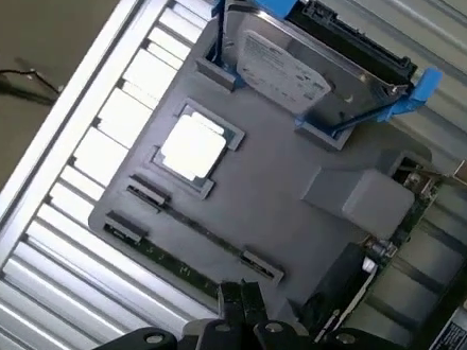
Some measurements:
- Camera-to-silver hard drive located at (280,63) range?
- about 9.6 inches
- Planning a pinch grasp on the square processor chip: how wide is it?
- about 1.7 inches
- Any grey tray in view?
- yes
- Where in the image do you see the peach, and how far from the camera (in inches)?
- not in this picture
